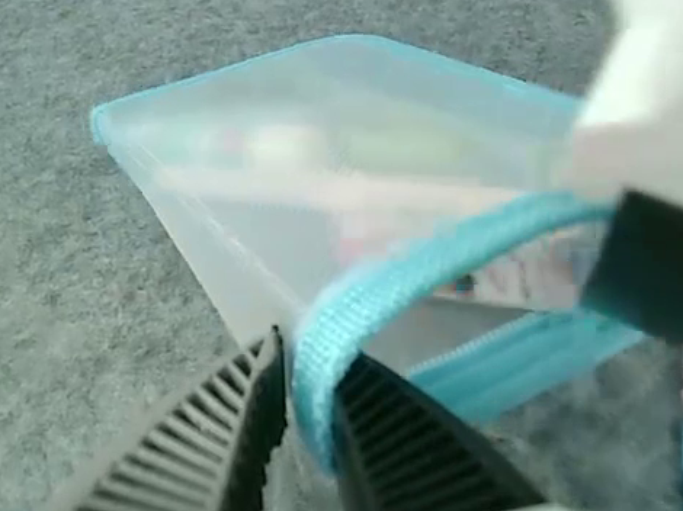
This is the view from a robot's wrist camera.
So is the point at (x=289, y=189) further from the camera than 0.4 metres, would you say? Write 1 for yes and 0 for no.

0

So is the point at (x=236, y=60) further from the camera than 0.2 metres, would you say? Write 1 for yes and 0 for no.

1

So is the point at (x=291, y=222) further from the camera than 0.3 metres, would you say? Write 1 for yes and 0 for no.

0

